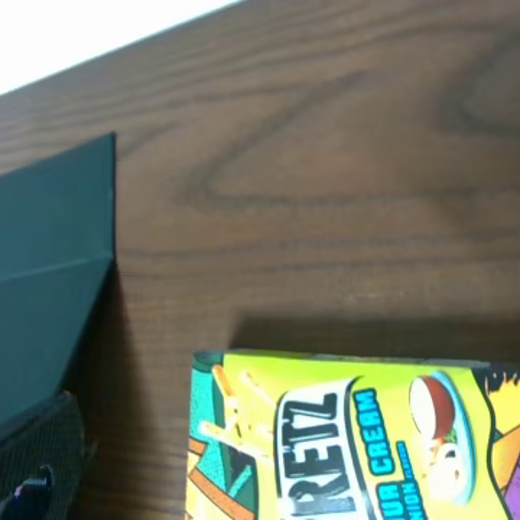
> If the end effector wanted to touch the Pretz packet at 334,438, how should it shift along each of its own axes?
Shift 1.1 centimetres to the right, 5.7 centimetres down and 5.4 centimetres forward.
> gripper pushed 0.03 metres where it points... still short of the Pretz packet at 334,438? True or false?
True
